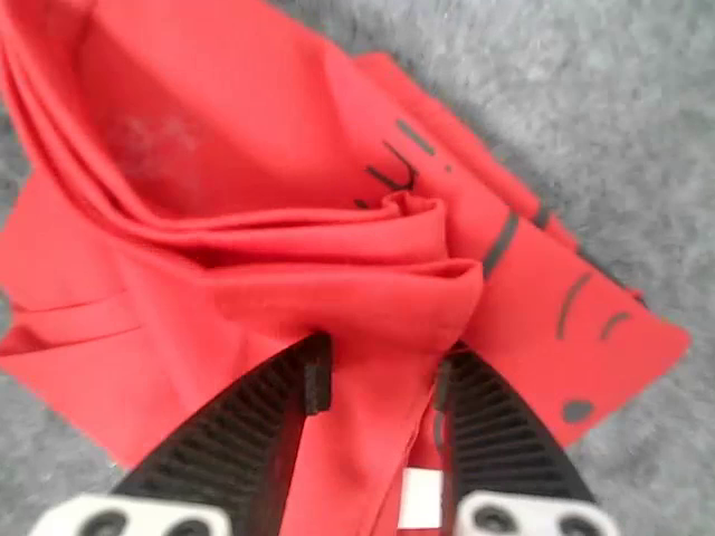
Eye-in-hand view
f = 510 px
Measured in 3D, the distance from the spot at pixel (563, 84) to the red shirt at (278, 166) is 3.2 inches.
From where the picture was taken, the red shirt at (278, 166) is about 5.5 inches away.
The real-world distance between the spot at pixel (555, 76) and the spot at pixel (466, 307) is approximately 2.8 inches.
In this image, the depth of the spot at pixel (685, 82) is roughly 5.5 inches.
Measured in 3D, the distance from the spot at pixel (697, 515) to the spot at pixel (685, 82) is 6.1 inches.
Between the spot at pixel (697, 515) and the spot at pixel (555, 76), the one that lies farther from the camera is the spot at pixel (697, 515).
In camera coordinates, the spot at pixel (441, 314) has a depth of 5.1 inches.
